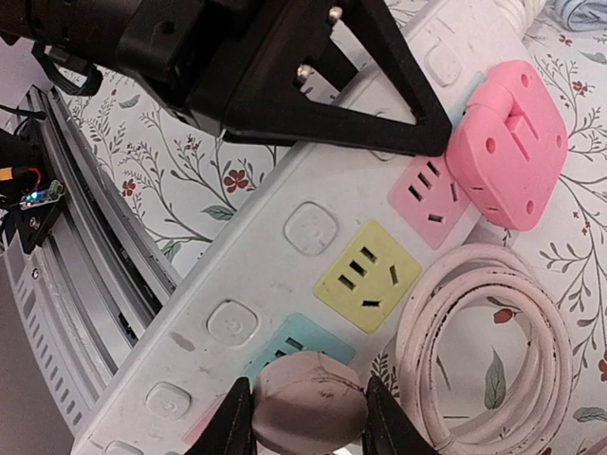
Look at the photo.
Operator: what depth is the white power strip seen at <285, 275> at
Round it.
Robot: 10cm
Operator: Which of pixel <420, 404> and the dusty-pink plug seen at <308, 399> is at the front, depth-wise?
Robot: The dusty-pink plug seen at <308, 399>
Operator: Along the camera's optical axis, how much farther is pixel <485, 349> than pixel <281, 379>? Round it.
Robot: 6cm
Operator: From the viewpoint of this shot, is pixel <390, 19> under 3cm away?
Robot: No
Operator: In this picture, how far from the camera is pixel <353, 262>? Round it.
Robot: 11cm
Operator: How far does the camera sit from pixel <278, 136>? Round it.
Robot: 8cm
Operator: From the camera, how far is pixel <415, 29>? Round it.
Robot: 10cm
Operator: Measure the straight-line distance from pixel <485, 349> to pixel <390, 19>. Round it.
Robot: 15cm
